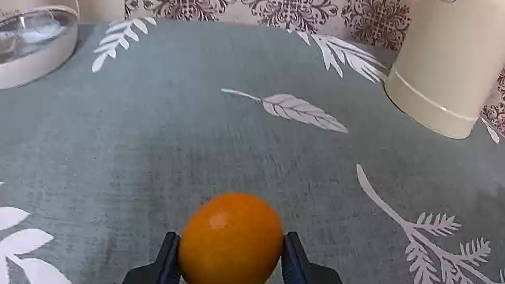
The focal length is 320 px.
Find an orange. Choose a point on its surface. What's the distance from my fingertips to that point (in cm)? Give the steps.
Where the fingertips would meet: at (229, 245), depth ~ 13.1 cm
Orange: at (231, 242), depth ~ 10.5 cm
Forward = object depth - fingertip depth = 10.5 - 13.1 = -2.6 cm
Right of the fingertips ~ 0.1 cm
Down from the fingertips ~ -0.8 cm
Straight-line distance = sqrt(forward**2 + right**2 + down**2) = sqrt((-2.6)**2 + 0.1**2 + (-0.8)**2) = 2.7 cm
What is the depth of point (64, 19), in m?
0.290
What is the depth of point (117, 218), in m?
0.168
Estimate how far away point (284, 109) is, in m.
0.265
